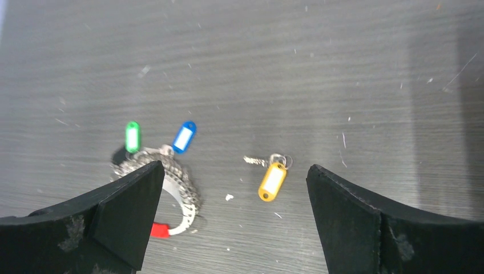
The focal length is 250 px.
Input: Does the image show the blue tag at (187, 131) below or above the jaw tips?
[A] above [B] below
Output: [A] above
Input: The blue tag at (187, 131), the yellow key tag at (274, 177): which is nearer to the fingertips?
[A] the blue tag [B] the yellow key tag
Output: [B] the yellow key tag
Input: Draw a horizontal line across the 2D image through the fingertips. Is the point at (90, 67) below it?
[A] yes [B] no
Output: [B] no
